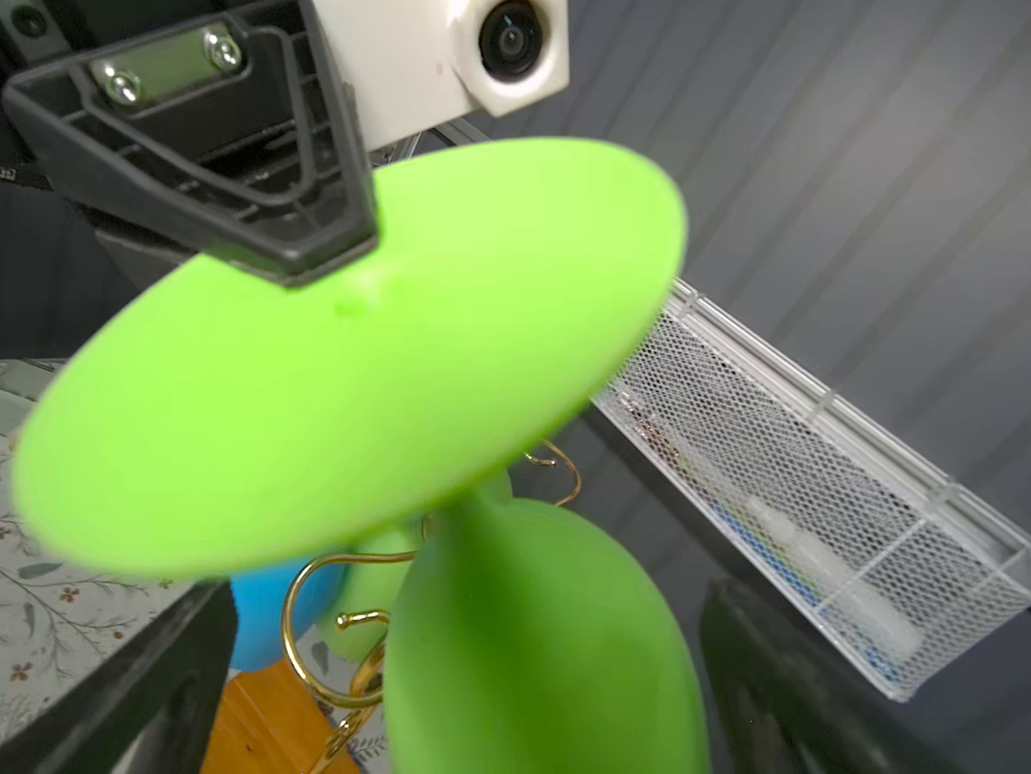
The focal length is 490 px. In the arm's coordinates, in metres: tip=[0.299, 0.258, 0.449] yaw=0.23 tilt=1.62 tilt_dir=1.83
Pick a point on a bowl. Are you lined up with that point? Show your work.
Bowl: at (538, 628)
Spot straight below the gripper: (436, 645)
Error right in the image ~ 0.011 m
Error up in the image ~ -0.005 m (measured parallel to the ground, though from here the point appears above the landing spot)
Image right, in the arm's axes = (cos(yaw), sin(yaw)) = (cos(0.23), sin(0.23)) = (0.974, 0.228)
Image up, in the arm's axes = (-sin(yaw), cos(yaw)) = (-0.228, 0.974)
Move = error right * image right + error up * image up = 0.011 * (0.974, 0.228) + (-0.005) * (-0.228, 0.974) = (0.012, -0.002) m
Goal = tip + move = (0.299, 0.258) + (0.012, -0.002) = (0.311, 0.256) m
Length of the move = sqrt(0.012**2 + (-0.002)**2) = 0.012 m
Lined up (within 0.02 m)? 0.012 < 0.02, so yes
